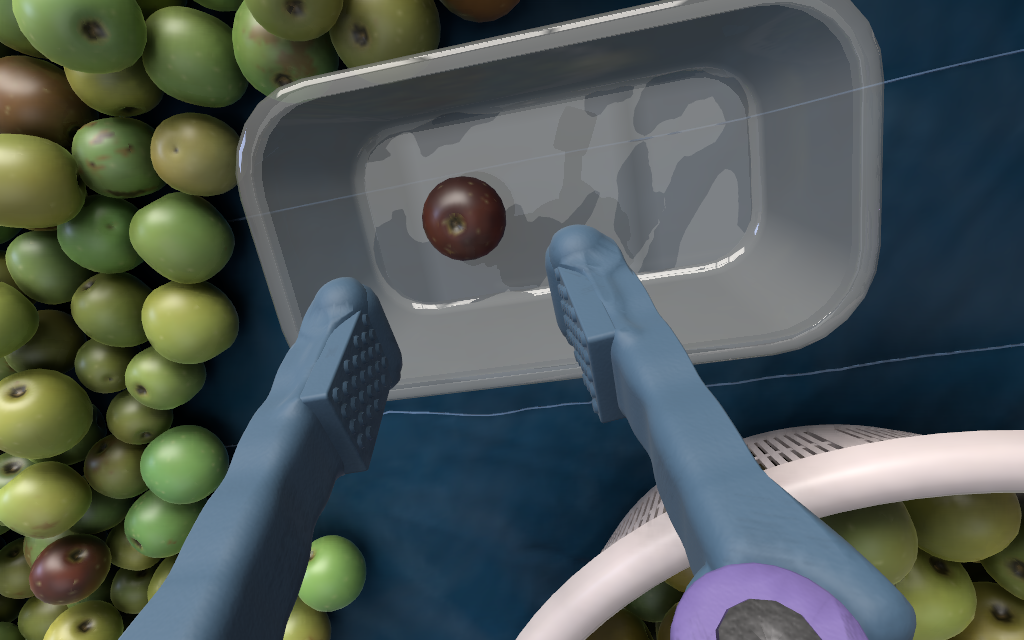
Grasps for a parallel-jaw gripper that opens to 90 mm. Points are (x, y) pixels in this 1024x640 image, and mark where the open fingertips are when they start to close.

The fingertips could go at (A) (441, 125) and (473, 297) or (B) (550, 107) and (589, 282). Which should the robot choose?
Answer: A

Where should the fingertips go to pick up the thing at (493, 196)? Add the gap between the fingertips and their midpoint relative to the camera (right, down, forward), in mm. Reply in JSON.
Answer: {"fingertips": [[427, 153], [512, 269]], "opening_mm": 50, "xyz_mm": [-15, -38, 196]}

